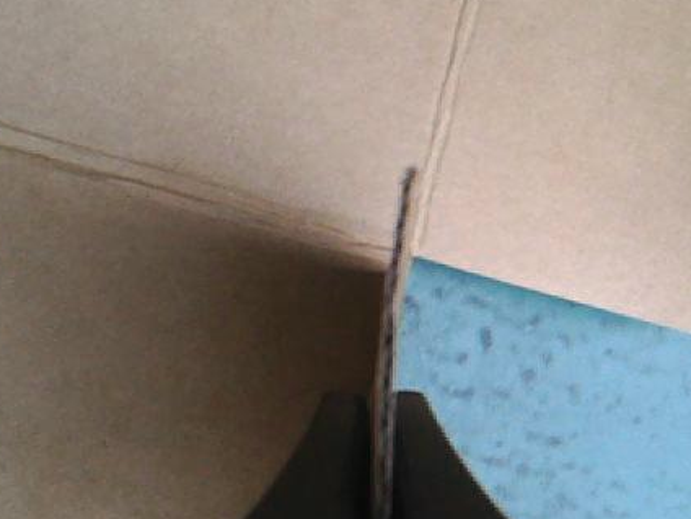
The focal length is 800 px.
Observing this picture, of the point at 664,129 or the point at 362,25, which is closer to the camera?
the point at 362,25

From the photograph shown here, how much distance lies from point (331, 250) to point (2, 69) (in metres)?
0.078

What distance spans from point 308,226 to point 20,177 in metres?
0.061

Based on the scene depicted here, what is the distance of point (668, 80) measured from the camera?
218mm

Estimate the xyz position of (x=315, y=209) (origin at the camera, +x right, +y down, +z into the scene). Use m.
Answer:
(-0.007, -0.012, 0.186)

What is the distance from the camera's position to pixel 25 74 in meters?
0.162

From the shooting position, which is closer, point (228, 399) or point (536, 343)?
point (228, 399)

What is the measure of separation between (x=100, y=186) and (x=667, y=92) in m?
0.150

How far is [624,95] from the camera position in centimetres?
21.3

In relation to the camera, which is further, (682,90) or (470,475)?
(682,90)

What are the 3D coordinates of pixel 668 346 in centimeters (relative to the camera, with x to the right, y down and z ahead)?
(9.1, 2.5, 22.7)

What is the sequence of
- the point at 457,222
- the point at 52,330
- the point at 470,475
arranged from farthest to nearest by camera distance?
the point at 457,222 > the point at 52,330 > the point at 470,475

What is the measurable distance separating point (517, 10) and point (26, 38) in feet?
0.376

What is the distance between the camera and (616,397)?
0.729 ft

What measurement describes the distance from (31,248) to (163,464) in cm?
5.4

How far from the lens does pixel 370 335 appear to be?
7.57 inches

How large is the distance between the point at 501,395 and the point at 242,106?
0.323 feet

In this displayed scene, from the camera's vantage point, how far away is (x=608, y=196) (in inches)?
8.42

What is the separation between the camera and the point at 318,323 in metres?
0.188

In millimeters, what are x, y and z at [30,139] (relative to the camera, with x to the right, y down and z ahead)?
(-63, -24, 163)

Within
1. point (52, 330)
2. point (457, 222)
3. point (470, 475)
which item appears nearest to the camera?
point (470, 475)

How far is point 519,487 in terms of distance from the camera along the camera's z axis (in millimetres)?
214

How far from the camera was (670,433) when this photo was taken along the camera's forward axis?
230 mm
